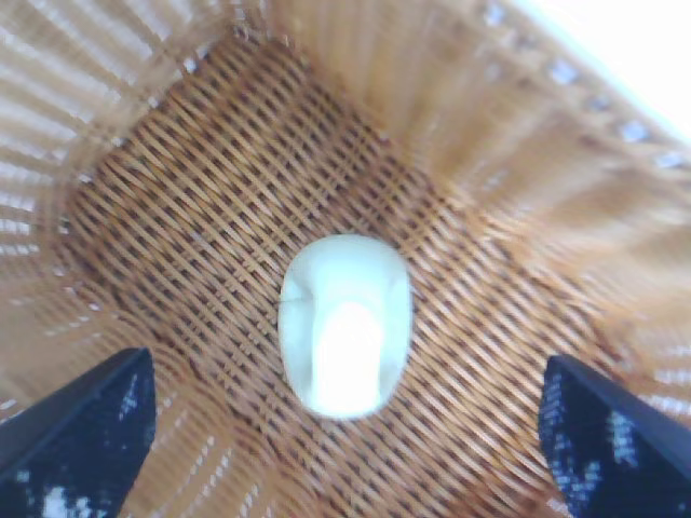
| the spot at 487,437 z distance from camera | 20.7 centimetres |
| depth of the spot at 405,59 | 17.7 centimetres |
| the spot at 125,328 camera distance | 20.3 centimetres |
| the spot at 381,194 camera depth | 21.5 centimetres |
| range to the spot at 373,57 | 18.8 centimetres |
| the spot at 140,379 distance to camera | 11.2 centimetres |
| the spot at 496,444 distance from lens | 20.7 centimetres |
